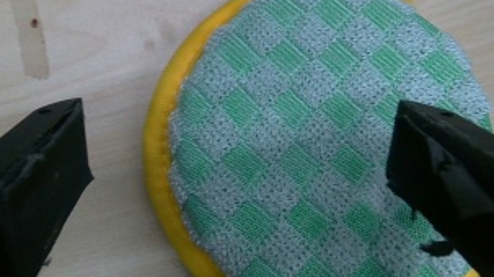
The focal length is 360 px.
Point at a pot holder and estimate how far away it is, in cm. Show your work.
Pixel: (292, 70)
Edge pixels: (152, 100), (486, 100)
Size in pixels = 486 - 152 = 334 px
Physical size ≈ 10.6 cm
Distance = focal length × physical size / size in pixels = 360 × 10.6 / 334 = 11.4 cm
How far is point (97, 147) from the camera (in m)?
0.132
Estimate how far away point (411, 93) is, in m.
0.109
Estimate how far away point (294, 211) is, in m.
0.101
